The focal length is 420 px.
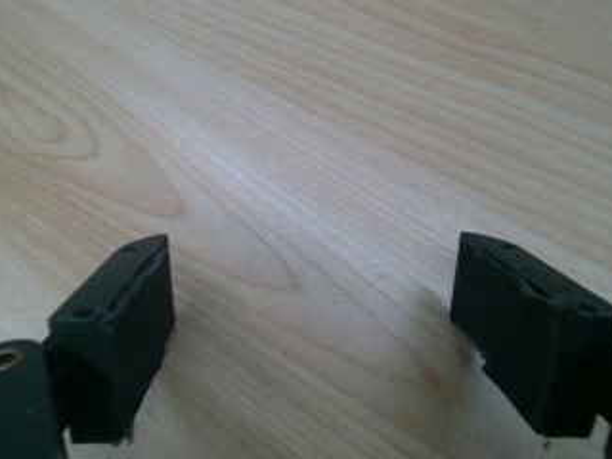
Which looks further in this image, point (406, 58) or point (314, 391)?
point (406, 58)

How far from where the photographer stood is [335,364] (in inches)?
3.97

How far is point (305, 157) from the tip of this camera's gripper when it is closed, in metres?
0.04

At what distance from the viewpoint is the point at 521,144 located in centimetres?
14.0

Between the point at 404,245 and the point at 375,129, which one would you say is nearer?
the point at 404,245

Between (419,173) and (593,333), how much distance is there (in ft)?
0.25

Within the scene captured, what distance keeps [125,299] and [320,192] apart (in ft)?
0.24

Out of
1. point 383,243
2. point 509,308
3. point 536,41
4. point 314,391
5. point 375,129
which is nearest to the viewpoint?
point 509,308

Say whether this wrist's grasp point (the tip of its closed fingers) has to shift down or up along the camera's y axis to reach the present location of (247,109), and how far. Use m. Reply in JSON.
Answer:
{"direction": "up", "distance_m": 0.047}

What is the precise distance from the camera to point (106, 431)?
0.202 feet

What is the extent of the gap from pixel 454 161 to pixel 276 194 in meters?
0.06

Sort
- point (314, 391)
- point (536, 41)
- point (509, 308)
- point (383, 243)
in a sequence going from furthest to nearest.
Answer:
point (536, 41), point (383, 243), point (314, 391), point (509, 308)

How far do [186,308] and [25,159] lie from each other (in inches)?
2.91

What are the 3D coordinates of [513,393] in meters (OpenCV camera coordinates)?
(0.036, 0.028, 0.074)

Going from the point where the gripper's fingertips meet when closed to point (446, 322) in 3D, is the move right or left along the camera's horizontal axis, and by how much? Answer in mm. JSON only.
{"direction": "right", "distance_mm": 34}

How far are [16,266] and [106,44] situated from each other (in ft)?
0.30

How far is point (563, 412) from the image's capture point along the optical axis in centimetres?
6.8

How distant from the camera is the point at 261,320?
0.10m

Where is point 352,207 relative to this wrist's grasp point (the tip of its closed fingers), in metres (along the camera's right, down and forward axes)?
(0.012, -0.013, 0.011)

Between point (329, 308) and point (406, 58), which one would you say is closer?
point (329, 308)

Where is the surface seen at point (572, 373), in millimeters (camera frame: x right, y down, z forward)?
(40, 22, 66)

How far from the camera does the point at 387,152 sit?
134mm

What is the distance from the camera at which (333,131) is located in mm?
138

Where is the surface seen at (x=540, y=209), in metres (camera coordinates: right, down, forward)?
(0.069, -0.006, 0.127)

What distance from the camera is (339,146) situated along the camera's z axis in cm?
13.4

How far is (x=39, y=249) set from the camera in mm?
110

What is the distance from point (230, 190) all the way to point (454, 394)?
0.08 meters
